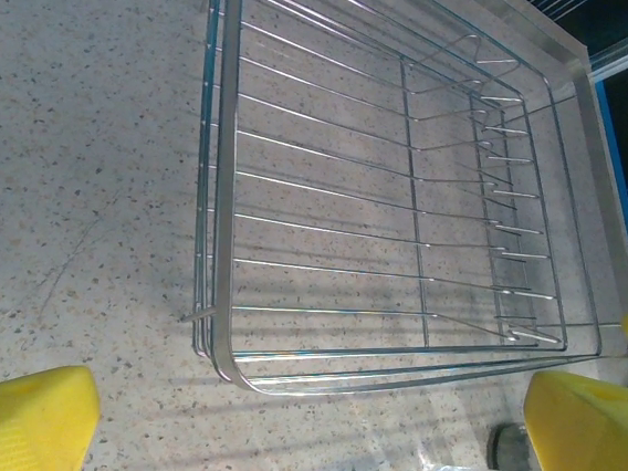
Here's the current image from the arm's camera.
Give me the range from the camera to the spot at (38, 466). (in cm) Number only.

7.4

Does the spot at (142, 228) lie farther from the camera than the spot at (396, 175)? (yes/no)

No.

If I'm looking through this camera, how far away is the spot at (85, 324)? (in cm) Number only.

23.7

